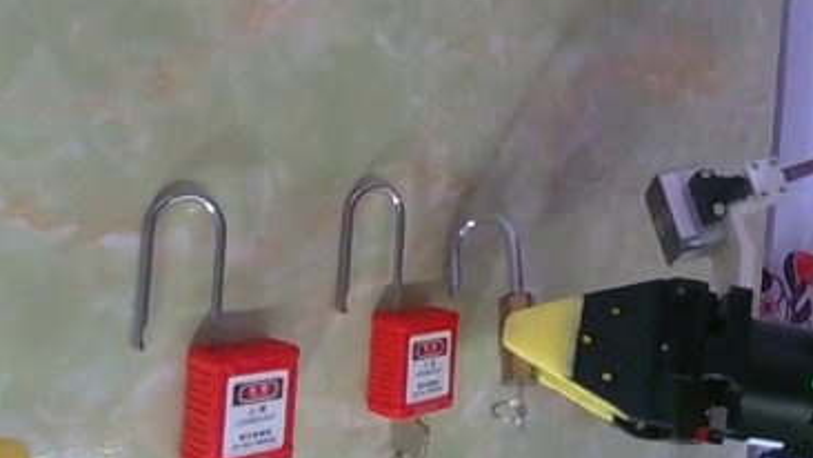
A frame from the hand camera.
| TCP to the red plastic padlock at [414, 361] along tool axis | 22.7 cm |
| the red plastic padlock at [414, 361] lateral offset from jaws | 2.6 cm left |
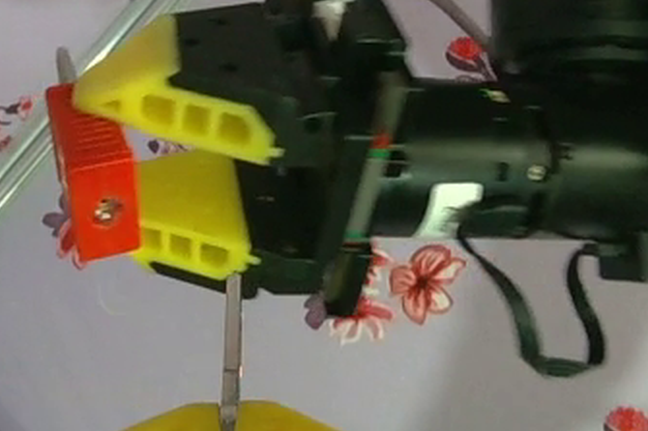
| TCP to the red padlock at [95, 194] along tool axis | 12.1 cm |
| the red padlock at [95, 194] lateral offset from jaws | 4.0 cm left |
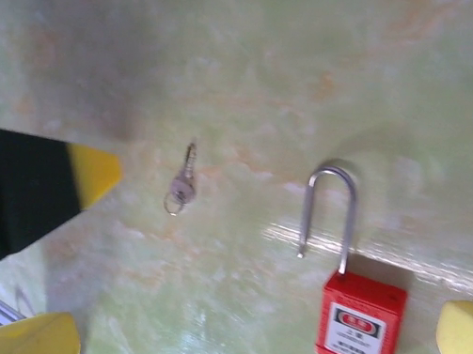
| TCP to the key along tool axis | 15.9 cm |
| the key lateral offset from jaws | 4.9 cm left |
